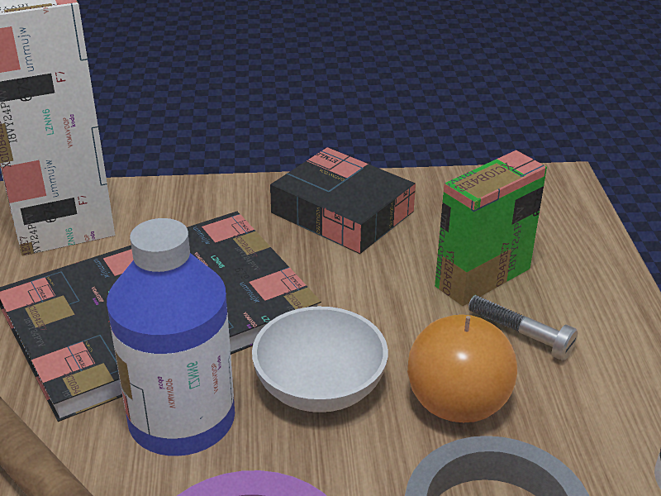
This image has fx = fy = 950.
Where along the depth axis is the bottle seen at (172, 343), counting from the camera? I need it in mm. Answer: 499 millimetres
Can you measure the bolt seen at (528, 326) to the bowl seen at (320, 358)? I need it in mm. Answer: 138 millimetres
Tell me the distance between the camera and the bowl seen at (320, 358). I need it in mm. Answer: 612 millimetres
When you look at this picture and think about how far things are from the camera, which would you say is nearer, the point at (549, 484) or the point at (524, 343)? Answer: The point at (549, 484)
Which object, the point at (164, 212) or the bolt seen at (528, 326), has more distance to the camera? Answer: The point at (164, 212)
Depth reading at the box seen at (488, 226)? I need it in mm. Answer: 631 millimetres
